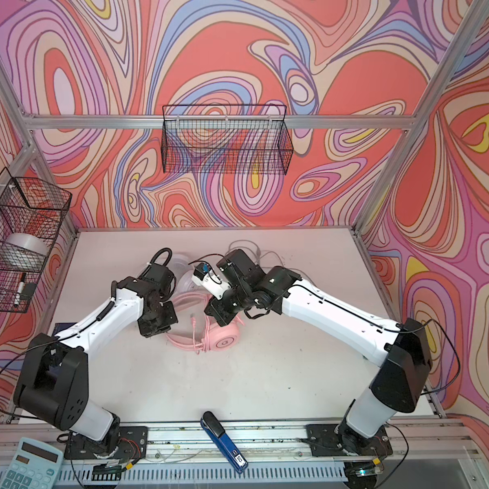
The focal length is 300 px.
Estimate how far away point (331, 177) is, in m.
1.123
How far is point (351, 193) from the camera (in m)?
1.180
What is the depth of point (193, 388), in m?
0.837
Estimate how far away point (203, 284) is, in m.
0.711
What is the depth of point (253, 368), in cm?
87.6
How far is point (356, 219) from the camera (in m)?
1.271
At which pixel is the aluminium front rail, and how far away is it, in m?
(168, 450), 0.736 m
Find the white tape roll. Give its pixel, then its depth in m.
(26, 251), 0.706 m
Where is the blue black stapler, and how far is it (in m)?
(210, 422), 0.729 m
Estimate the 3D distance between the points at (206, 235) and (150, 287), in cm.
68.7
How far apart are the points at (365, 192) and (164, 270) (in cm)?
91.0
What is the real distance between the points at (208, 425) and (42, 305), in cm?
70.1
